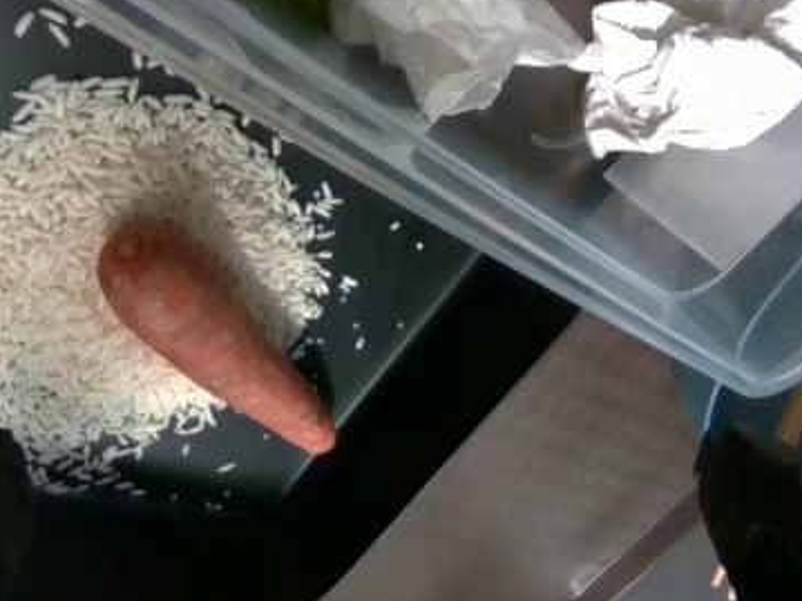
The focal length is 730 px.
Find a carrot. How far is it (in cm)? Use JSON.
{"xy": [166, 289], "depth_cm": 18.0}
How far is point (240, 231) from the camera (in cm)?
21.4
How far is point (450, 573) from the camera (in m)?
0.392
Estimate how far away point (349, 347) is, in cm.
26.3
